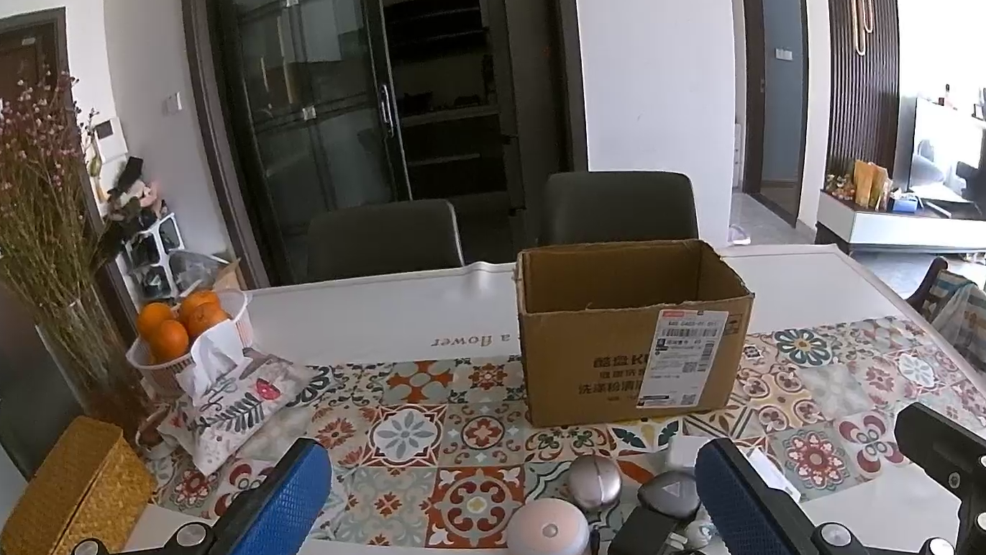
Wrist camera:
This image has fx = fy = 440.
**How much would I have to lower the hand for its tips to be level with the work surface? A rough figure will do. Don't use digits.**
eleven inches

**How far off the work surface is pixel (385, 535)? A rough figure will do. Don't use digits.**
zero inches

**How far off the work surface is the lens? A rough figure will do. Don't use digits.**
fifteen inches

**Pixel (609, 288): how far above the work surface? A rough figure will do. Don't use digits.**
four inches

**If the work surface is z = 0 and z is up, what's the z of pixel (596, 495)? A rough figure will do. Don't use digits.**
one inch

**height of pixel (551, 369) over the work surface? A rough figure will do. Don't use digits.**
three inches

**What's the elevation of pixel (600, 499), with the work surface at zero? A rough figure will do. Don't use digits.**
one inch

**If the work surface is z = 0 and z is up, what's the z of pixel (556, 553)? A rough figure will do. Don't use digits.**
one inch

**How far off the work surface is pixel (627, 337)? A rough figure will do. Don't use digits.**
five inches

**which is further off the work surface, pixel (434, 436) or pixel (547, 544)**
pixel (547, 544)

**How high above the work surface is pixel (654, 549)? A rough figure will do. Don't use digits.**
one inch

